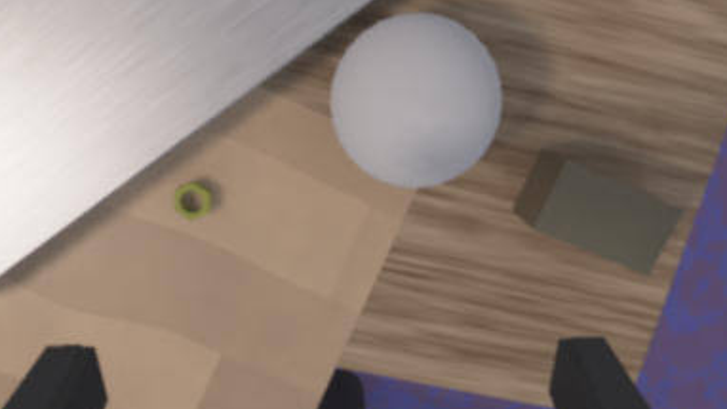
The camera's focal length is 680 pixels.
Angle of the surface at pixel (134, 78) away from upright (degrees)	90°
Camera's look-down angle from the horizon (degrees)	78°
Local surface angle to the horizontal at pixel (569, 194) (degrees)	0°
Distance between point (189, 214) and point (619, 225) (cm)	15.7 centimeters
